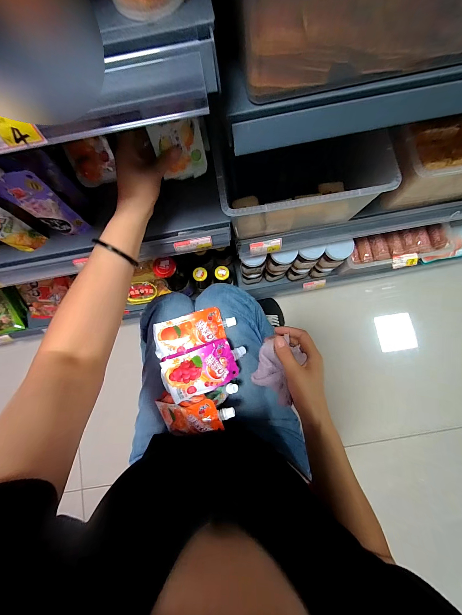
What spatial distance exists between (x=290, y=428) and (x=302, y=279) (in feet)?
1.542

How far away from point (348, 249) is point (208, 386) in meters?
0.481

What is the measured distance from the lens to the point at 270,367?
0.401m

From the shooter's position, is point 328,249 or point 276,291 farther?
point 276,291

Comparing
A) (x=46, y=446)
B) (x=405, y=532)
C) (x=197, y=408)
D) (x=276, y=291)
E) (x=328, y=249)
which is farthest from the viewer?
(x=405, y=532)

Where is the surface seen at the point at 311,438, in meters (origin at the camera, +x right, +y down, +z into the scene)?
(0.124, 0.201, 0.383)

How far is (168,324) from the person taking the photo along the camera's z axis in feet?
1.530

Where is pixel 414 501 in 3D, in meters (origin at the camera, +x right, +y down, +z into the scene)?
(1.075, 1.135, 1.458)

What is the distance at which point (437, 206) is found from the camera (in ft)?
1.847

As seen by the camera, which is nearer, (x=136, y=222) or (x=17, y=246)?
(x=136, y=222)

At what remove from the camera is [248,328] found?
1.696 feet

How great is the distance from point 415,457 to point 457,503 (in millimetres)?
256

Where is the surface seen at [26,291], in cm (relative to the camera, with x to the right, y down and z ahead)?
(-62.2, -4.9, 75.8)

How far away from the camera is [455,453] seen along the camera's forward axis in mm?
1280

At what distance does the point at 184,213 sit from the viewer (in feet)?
1.515

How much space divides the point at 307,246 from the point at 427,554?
188.2cm

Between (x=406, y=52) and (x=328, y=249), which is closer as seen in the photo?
(x=406, y=52)

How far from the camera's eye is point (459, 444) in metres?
1.273

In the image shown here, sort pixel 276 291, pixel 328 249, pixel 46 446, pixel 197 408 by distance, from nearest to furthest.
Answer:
pixel 46 446
pixel 197 408
pixel 328 249
pixel 276 291

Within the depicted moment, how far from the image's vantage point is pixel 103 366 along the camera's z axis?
0.356 m

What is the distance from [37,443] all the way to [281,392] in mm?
317

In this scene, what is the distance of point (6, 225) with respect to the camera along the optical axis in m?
0.396

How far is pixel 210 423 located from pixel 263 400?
0.126 meters
